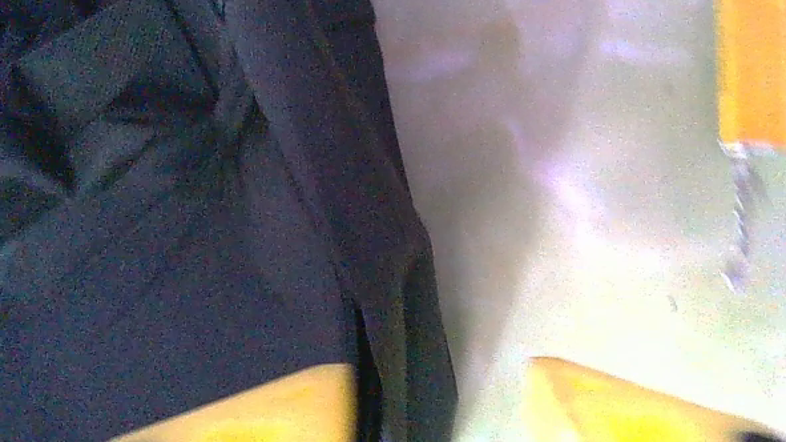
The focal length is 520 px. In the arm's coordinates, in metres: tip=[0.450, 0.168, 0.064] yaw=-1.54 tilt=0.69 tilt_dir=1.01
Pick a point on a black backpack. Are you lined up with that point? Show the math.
Black backpack: pixel (214, 237)
Where the gripper would land, going straight down: (544, 311)
Error right in the picture: about -0.120 m
Error up in the picture: about 0.013 m
Picture right, in the arm's axes = (cos(yaw), sin(yaw)) = (cos(-1.54), sin(-1.54)) = (0.031, -1.000)
Picture up, in the arm's axes = (-sin(yaw), cos(yaw)) = (1.000, 0.031)
Move = error right * picture right + error up * picture up = -0.120 * (0.031, -1.000) + 0.013 * (1.000, 0.031) = (0.009, 0.120) m
Target = tip + move = (0.450, 0.168) + (0.009, 0.120) = (0.459, 0.288) m
Length of the move = sqrt(0.009^2 + 0.120^2) = 0.120 m
Lined up (within 0.02 m)? 0.120 >= 0.02, so no
